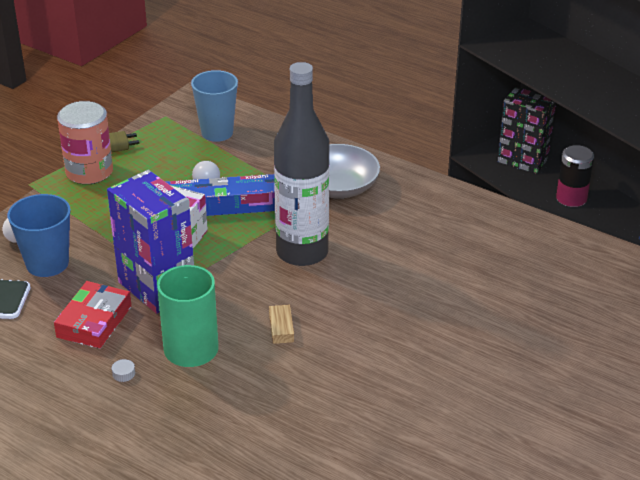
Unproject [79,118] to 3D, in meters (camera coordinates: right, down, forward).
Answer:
(-0.362, -0.183, 1.891)

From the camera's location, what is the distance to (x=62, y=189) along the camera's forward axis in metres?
1.935

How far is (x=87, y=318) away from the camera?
5.438 ft

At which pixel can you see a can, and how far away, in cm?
[85, 142], 189.4 cm

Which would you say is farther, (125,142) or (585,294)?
(125,142)

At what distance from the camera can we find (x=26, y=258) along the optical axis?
68.95 inches

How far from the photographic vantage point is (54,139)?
3450mm

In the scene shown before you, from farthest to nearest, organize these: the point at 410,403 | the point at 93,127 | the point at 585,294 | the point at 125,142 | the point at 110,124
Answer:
the point at 110,124, the point at 125,142, the point at 93,127, the point at 585,294, the point at 410,403

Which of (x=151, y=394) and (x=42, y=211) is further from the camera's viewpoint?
(x=42, y=211)

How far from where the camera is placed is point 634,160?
2.692 m

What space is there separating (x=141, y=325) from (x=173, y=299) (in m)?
0.147

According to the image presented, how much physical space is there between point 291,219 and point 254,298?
12.1 cm

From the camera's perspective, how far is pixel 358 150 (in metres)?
1.967

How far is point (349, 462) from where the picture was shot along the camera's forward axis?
1498 mm

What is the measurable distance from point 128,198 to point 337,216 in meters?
0.368

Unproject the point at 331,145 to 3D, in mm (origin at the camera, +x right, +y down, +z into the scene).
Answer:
(18, -148, 1972)

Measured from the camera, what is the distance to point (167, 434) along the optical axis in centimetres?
153.2

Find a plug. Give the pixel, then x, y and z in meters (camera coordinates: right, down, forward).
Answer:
[121,141], at (-0.317, -0.157, 2.007)

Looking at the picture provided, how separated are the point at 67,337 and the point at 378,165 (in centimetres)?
55.7
